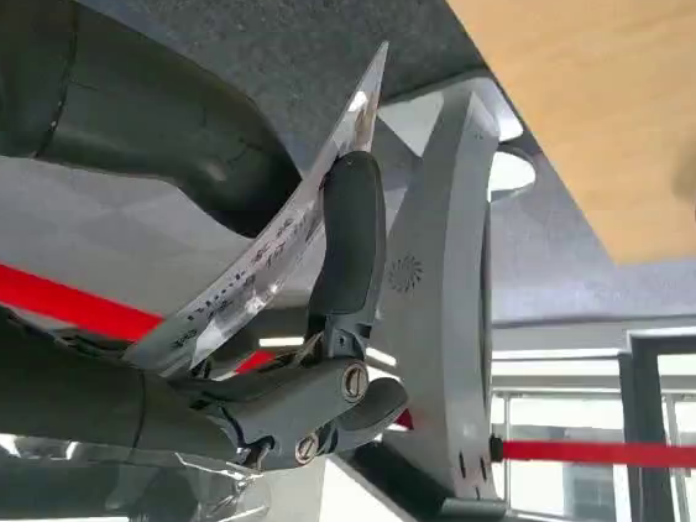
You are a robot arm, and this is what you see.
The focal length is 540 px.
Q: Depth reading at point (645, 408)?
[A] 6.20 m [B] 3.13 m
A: [B]
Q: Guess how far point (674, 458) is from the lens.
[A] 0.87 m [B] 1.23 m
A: [B]
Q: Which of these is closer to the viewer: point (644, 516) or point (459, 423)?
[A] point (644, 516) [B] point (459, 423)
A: [B]
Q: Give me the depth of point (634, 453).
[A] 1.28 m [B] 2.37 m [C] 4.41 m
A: [A]
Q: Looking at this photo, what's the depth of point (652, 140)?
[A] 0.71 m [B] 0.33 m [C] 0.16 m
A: [B]
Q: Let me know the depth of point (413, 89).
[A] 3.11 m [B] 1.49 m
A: [B]
